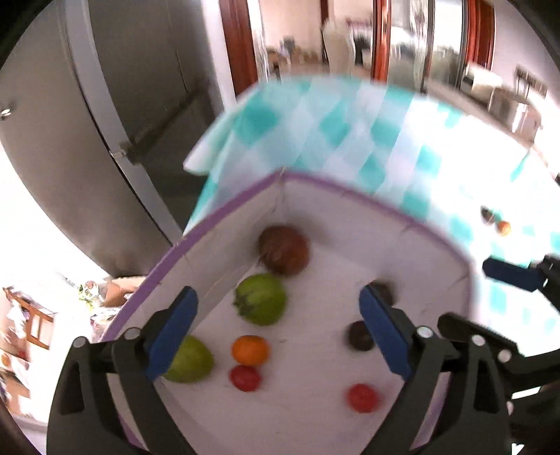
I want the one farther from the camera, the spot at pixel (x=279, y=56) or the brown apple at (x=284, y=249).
The spot at pixel (x=279, y=56)

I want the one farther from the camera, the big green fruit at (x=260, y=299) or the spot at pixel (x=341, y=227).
The spot at pixel (x=341, y=227)

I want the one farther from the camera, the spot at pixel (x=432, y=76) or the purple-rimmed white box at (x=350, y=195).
The spot at pixel (x=432, y=76)

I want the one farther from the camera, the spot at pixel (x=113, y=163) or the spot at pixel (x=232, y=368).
The spot at pixel (x=113, y=163)

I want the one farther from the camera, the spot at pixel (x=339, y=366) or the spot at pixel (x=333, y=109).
The spot at pixel (x=333, y=109)

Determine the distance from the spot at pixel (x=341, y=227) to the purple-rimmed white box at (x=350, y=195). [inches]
2.0 inches

